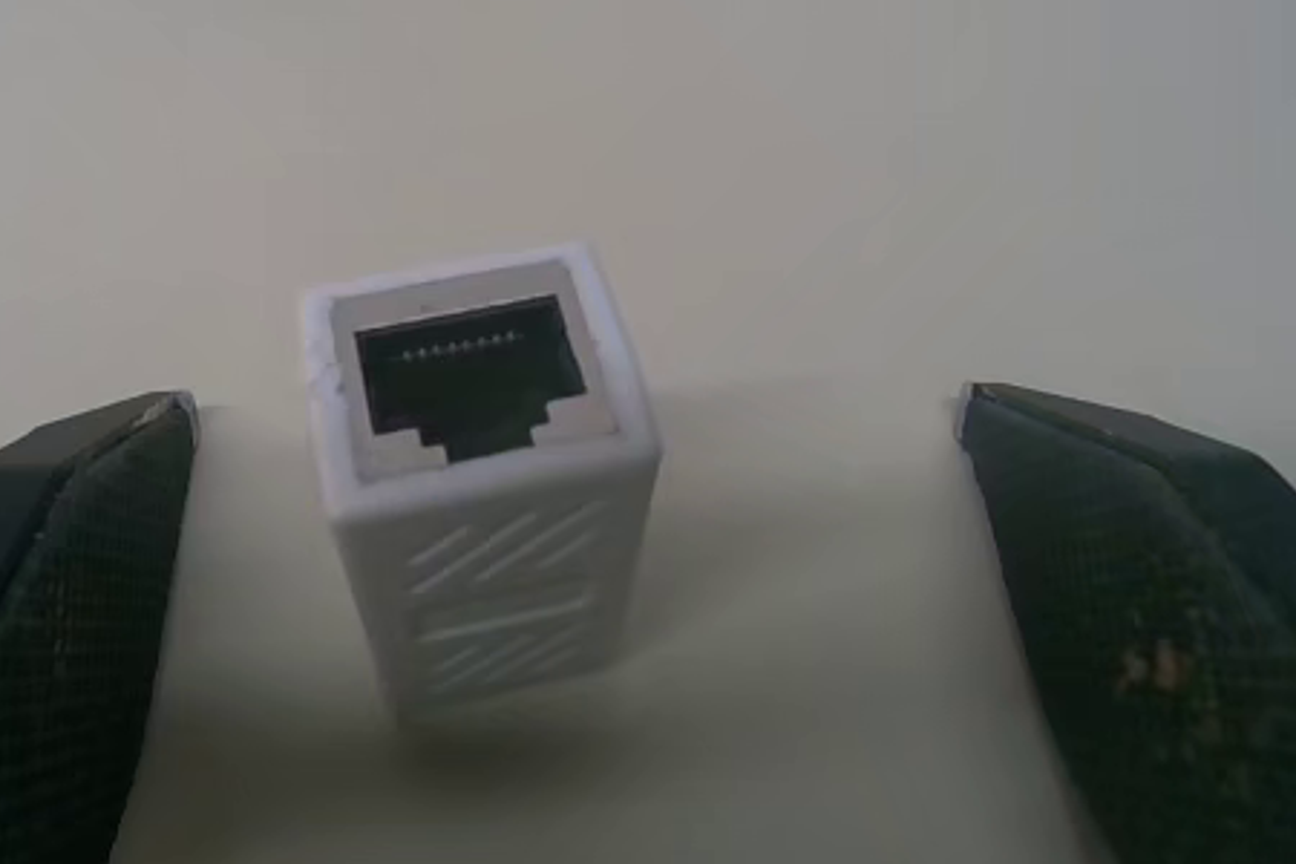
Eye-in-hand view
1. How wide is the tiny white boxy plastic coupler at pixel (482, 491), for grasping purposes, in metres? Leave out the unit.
0.02
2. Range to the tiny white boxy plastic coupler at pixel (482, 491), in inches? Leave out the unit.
3
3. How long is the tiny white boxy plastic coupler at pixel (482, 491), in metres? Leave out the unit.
0.03
